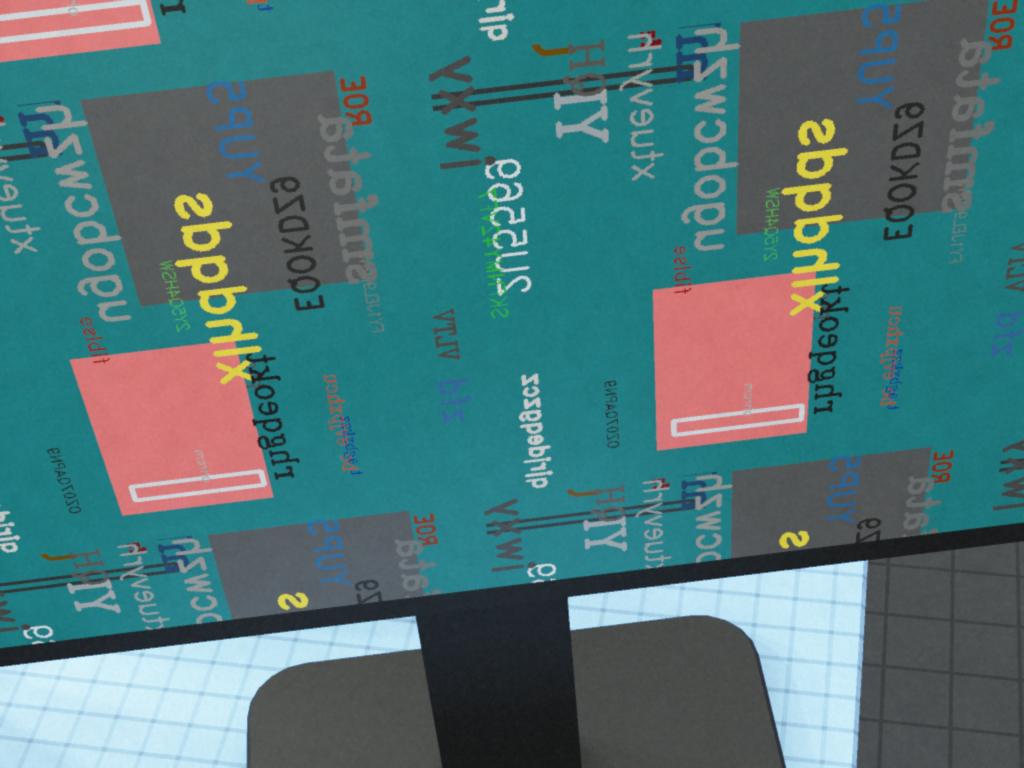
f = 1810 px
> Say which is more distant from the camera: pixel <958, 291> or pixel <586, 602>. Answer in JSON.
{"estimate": "pixel <586, 602>"}
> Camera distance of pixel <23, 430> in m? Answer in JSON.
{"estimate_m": 0.551}
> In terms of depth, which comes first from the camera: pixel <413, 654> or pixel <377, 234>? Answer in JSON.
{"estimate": "pixel <377, 234>"}
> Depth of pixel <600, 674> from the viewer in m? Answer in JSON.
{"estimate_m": 0.769}
